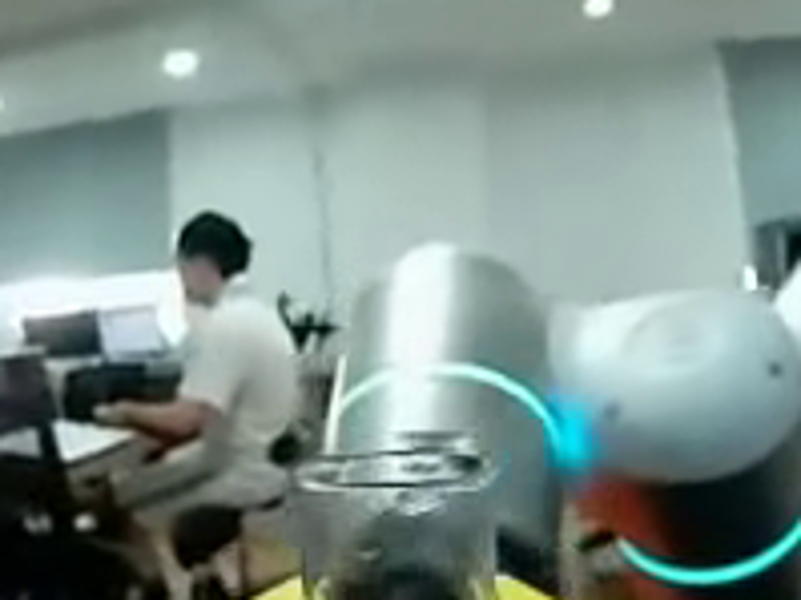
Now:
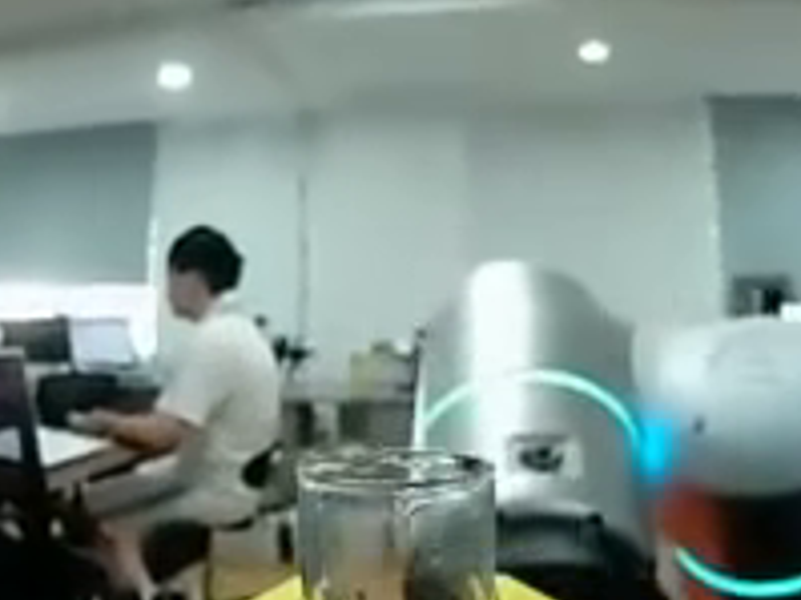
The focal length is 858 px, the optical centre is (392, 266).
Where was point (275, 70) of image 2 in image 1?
[280, 48]
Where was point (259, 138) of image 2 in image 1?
[271, 117]
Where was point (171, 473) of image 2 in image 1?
[197, 458]
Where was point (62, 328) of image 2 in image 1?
[90, 320]
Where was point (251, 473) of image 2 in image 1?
[277, 452]
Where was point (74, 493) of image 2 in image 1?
[105, 485]
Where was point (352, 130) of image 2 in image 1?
[363, 102]
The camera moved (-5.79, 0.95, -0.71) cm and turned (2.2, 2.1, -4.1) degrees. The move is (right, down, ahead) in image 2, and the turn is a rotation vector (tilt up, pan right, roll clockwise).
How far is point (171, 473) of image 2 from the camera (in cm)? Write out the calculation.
In image 1: (197, 458)
Lens distortion: too large to triangulate
Depth ≈ 243.1 cm
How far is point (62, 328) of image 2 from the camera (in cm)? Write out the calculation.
In image 1: (90, 320)
Lens distortion: too large to triangulate
Depth ≈ 567.0 cm
